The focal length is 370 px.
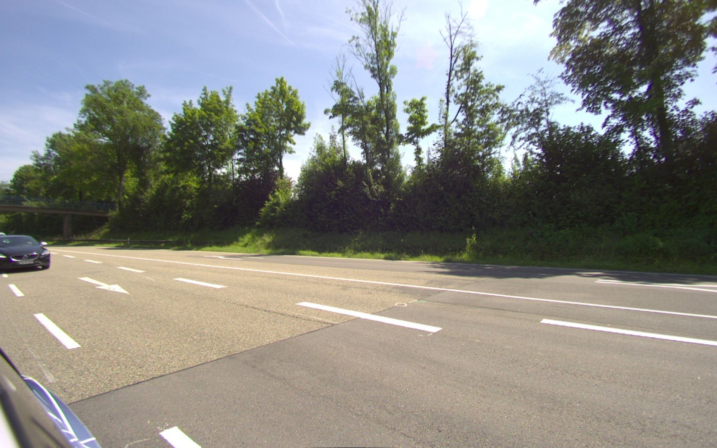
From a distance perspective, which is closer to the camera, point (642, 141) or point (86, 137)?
point (642, 141)

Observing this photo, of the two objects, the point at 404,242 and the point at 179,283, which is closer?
the point at 179,283

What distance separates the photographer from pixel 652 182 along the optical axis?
53.1 ft

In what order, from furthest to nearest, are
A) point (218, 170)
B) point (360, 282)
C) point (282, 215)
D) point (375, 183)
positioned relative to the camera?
point (218, 170) > point (282, 215) > point (375, 183) > point (360, 282)

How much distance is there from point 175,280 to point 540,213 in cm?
1584

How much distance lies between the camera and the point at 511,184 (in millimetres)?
19940

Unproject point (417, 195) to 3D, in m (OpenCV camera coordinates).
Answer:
(3.86, -1.58, 22.40)

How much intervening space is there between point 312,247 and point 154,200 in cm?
2779

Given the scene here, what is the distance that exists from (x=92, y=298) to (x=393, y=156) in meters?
19.8

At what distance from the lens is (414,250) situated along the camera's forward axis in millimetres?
20587

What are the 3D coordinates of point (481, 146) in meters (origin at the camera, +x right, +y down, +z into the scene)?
(7.05, -4.07, 20.35)

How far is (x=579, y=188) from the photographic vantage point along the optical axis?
17.3 m

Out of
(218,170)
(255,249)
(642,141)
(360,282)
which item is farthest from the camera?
(218,170)

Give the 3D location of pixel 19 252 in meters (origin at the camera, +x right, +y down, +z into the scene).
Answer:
(-13.68, 1.18, 15.31)

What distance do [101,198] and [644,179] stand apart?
62.0m

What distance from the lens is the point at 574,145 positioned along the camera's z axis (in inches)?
712

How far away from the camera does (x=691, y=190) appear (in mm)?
14683

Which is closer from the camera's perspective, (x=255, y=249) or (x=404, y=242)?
(x=404, y=242)

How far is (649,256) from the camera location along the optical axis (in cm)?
1413

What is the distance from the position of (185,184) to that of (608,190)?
39.0 m

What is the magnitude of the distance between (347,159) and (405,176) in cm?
556

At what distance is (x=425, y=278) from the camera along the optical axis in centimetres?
1032

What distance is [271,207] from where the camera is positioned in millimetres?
34176
